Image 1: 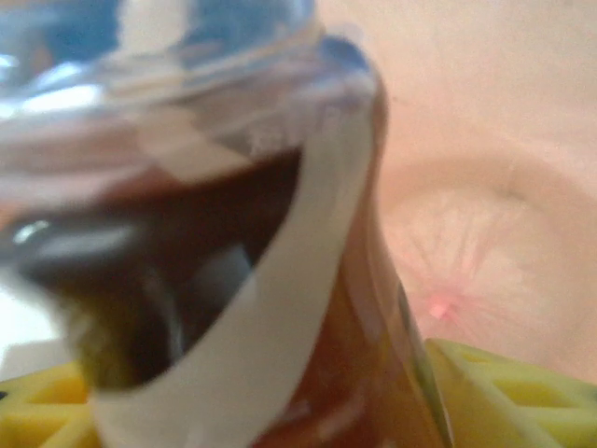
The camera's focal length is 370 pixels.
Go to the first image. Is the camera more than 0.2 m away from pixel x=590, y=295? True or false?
True.
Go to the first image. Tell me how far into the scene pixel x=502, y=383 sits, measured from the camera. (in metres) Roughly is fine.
Roughly 0.07 m.
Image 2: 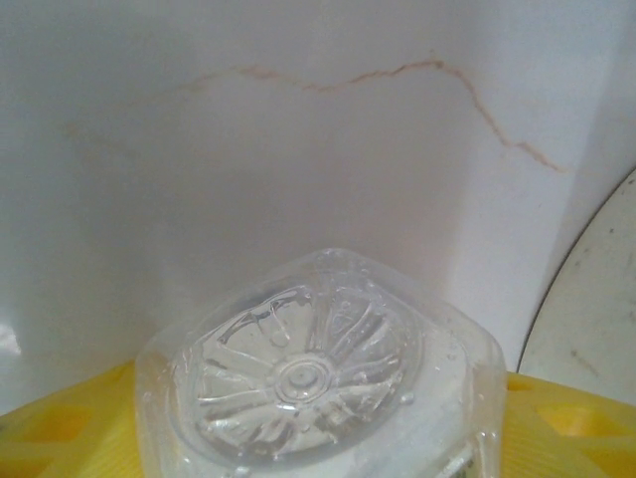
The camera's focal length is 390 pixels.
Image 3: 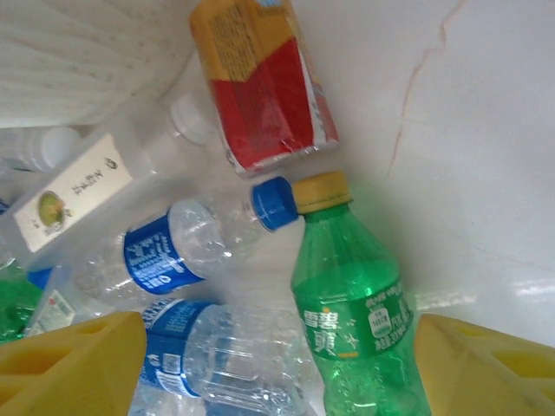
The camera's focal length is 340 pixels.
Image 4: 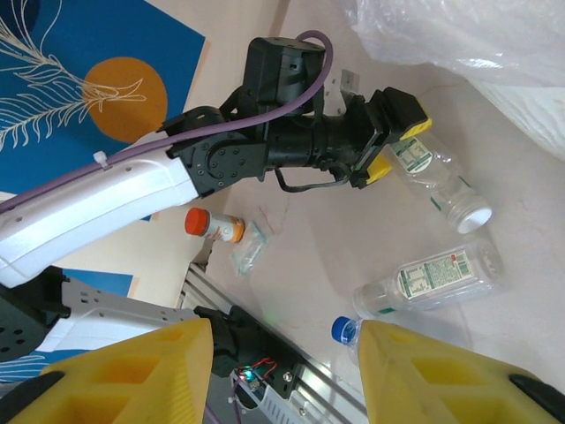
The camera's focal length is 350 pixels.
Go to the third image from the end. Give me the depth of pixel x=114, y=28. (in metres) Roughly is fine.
Roughly 0.07 m.
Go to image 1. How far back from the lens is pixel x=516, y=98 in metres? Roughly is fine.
Roughly 0.22 m.
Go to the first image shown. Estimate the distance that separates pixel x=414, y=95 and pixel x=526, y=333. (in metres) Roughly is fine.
Roughly 0.23 m.
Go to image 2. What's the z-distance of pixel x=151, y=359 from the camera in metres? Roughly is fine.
Roughly 0.09 m.
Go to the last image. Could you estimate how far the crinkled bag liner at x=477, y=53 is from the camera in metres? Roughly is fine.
Roughly 0.15 m.
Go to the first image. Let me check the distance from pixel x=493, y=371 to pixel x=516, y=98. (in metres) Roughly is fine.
Roughly 0.20 m.
